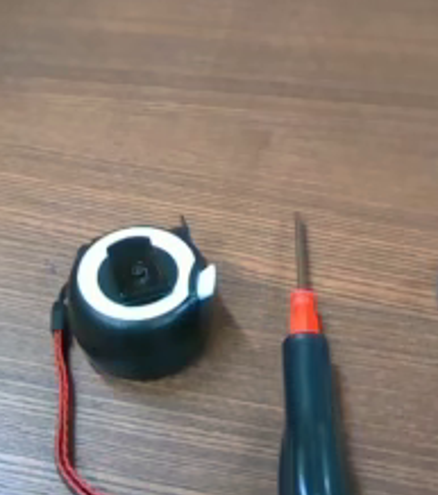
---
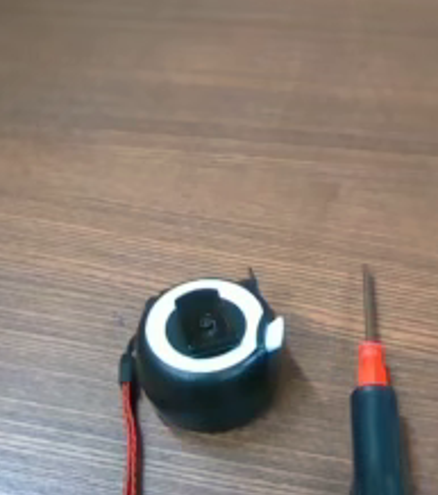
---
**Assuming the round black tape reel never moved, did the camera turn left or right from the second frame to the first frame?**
right

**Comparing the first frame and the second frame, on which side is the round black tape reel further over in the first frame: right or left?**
left

